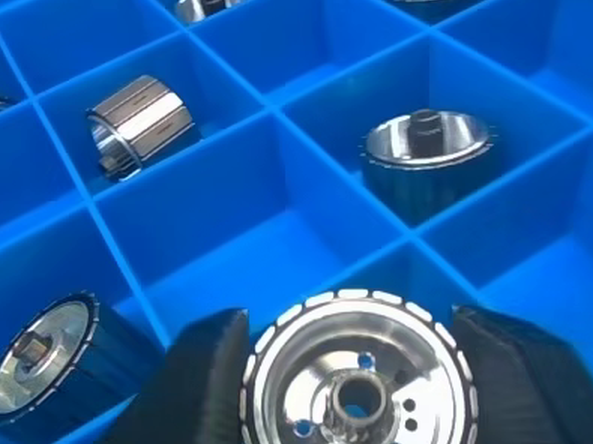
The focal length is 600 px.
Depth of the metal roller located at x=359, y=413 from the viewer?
Approximately 94 mm

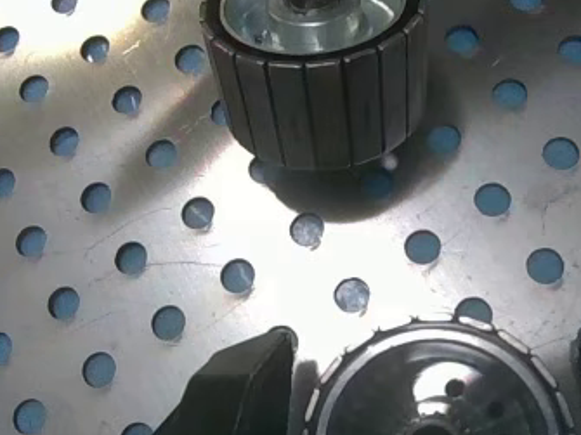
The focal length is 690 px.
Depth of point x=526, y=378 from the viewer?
Approximately 92 mm

